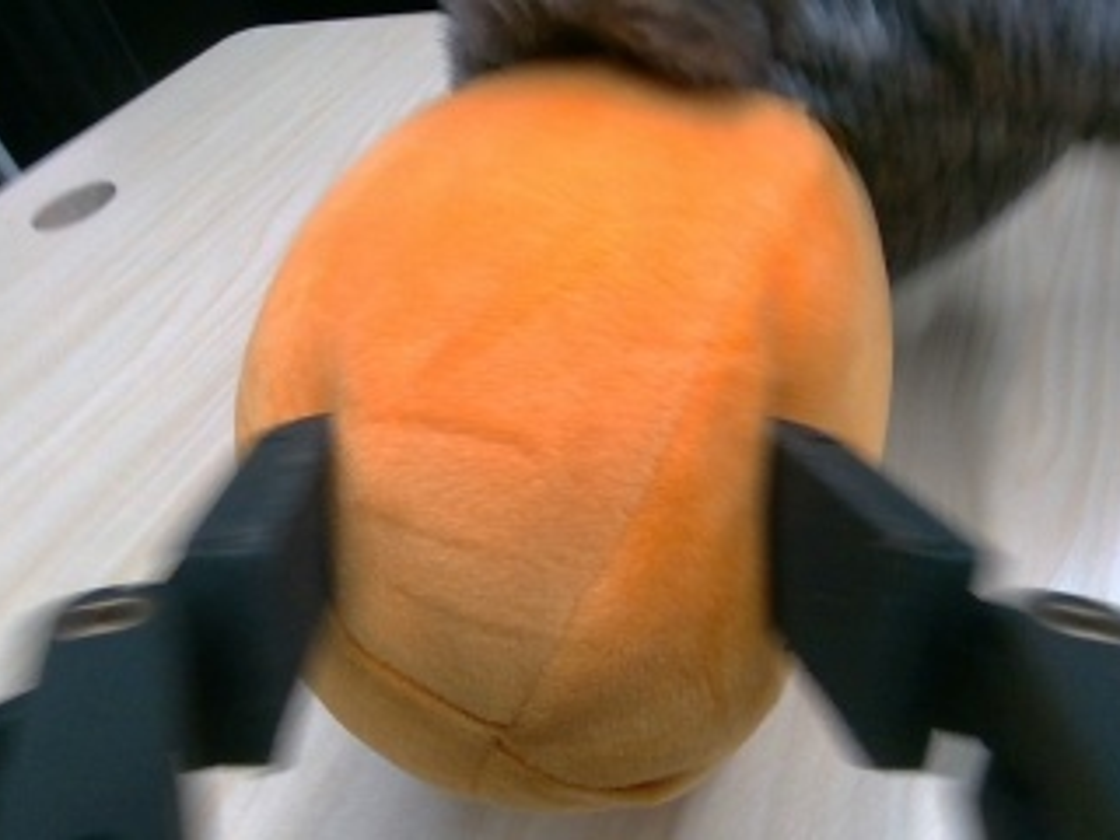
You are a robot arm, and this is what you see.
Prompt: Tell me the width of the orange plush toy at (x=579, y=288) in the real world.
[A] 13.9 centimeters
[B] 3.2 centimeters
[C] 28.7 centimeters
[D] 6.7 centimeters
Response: D

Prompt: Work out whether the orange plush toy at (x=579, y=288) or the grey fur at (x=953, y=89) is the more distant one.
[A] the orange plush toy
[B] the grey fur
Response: B

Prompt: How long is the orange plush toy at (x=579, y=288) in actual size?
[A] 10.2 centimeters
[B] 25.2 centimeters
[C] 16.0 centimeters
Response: A

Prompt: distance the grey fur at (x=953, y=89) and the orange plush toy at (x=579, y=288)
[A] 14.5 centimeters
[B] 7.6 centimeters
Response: B

